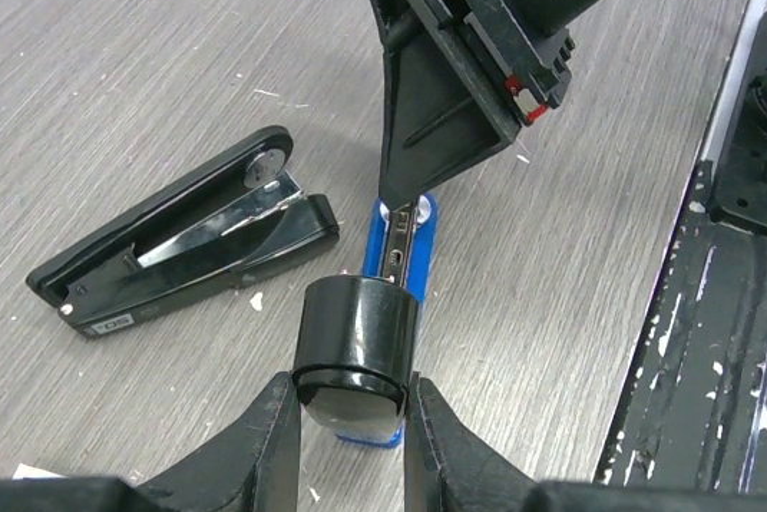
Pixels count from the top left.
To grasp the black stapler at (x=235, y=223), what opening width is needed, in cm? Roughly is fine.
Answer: roughly 6 centimeters
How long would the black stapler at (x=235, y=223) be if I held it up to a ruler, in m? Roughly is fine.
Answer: That's around 0.14 meters.
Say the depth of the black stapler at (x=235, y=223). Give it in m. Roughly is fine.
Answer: Its depth is about 0.30 meters.
